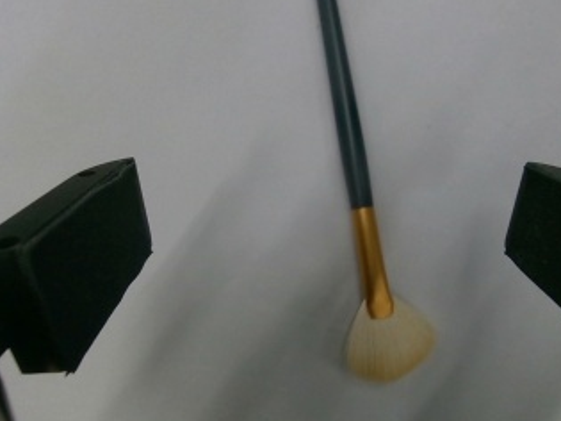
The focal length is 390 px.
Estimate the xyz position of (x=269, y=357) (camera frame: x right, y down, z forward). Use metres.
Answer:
(-0.003, 0.049, 0.129)

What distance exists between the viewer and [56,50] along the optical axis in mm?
136

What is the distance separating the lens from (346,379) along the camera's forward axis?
0.416ft

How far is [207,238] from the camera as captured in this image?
5.16 inches

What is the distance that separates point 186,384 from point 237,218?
59mm

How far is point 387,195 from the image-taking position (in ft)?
0.411

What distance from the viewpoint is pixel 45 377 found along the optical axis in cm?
13.6

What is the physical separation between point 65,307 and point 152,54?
0.314 feet

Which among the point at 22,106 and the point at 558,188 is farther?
the point at 22,106

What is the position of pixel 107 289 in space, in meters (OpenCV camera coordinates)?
(-0.034, 0.016, 0.078)

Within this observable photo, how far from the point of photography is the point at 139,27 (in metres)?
0.134

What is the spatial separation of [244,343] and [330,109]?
83 millimetres

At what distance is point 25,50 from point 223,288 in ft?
0.346

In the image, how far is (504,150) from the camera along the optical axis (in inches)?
4.79

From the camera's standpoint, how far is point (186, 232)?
132mm

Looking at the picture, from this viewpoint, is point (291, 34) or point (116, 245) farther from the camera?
point (291, 34)

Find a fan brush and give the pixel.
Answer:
(365, 232)
